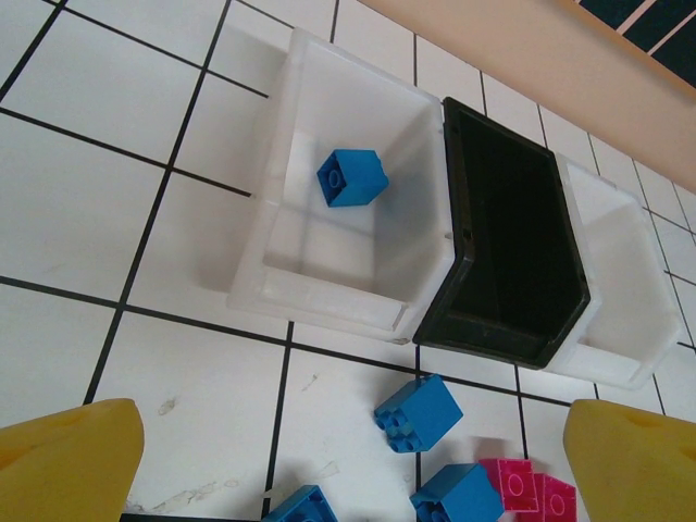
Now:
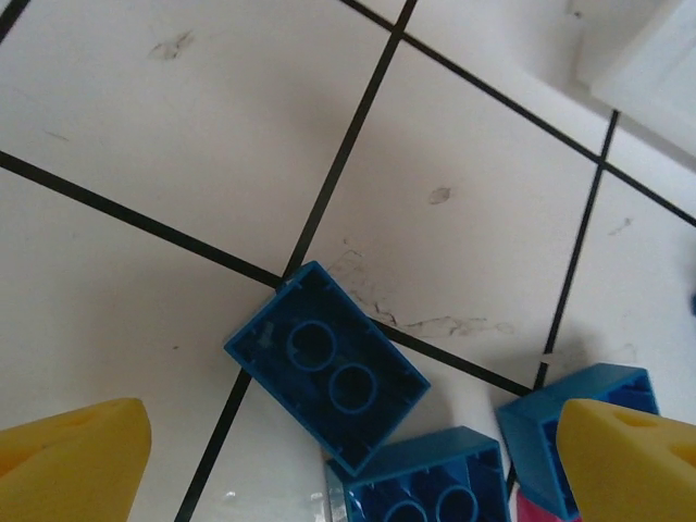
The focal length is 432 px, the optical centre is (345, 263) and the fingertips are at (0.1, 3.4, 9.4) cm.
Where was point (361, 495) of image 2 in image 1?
out of view
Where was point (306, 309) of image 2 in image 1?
out of view
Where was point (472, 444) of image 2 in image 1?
out of view
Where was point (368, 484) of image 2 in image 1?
out of view
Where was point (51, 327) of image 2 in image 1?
out of view
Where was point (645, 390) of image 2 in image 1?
[321, 499]
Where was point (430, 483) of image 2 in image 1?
out of view
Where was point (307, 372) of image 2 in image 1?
out of view
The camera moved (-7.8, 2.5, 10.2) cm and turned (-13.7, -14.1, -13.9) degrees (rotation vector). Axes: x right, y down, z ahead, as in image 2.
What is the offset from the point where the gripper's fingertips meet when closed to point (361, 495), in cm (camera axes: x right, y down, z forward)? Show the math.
Same point in image 1: out of view, so can't triangulate
Depth ≈ 11.9 cm
Right of the camera = (x - centre x) * depth / focal length = (361 - 345) * 11.9 / 432 = 0.4 cm
Down from the camera = (y - centre y) * depth / focal length = (495 - 263) * 11.9 / 432 = 6.4 cm
From the fingertips = (right, down, depth) - fingertips = (0.4, 6.4, 11.9) - (0.1, 3.4, 9.4) = (0.3, 3.0, 2.5) cm
If I closed now, would that point be between the fingertips? no
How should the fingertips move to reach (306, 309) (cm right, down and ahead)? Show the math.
Same point in image 1: out of view, so can't triangulate
Depth ≈ 12.1 cm
Right of the camera = (x - centre x) * depth / focal length = (306 - 345) * 12.1 / 432 = -1.1 cm
Down from the camera = (y - centre y) * depth / focal length = (309 - 263) * 12.1 / 432 = 1.3 cm
From the fingertips = (right, down, depth) - fingertips = (-1.1, 1.3, 12.1) - (0.1, 3.4, 9.4) = (-1.2, -2.1, 2.7) cm
If I closed now, would that point be between the fingertips? no
